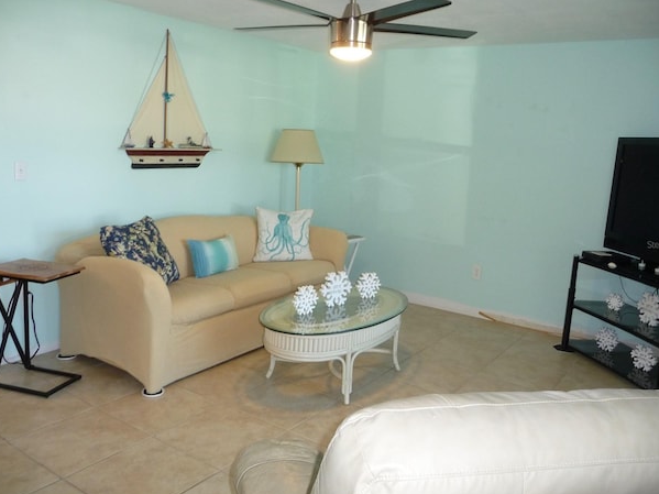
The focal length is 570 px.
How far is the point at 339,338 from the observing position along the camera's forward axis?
3.02 metres

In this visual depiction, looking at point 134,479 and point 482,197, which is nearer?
point 134,479

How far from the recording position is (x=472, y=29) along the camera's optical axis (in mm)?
3805

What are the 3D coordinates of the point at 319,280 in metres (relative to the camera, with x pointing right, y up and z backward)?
(-0.07, -0.25, -4.26)

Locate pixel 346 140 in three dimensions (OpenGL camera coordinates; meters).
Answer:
(0.16, 1.00, -5.36)

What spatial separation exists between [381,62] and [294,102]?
2.90 feet

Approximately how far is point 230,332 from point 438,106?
2593 mm

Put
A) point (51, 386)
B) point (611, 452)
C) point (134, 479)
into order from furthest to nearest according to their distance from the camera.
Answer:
point (51, 386) → point (134, 479) → point (611, 452)

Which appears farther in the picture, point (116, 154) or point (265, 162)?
point (265, 162)

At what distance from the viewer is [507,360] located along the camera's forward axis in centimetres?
387

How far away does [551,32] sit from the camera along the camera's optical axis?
380cm

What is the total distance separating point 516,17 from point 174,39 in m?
2.35

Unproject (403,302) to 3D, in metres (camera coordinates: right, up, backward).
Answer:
(0.45, -0.34, -3.51)

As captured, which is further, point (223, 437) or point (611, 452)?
point (223, 437)

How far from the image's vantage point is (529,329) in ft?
14.8

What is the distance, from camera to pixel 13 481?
2329 mm

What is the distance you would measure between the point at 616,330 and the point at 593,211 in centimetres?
89

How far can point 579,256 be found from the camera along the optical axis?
3.94m

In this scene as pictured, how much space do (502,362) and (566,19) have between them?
2.19 metres

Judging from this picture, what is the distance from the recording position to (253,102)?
4.90m

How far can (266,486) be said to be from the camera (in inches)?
54.9

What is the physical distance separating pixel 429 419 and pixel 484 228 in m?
4.00

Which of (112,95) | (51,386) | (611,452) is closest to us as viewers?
(611,452)
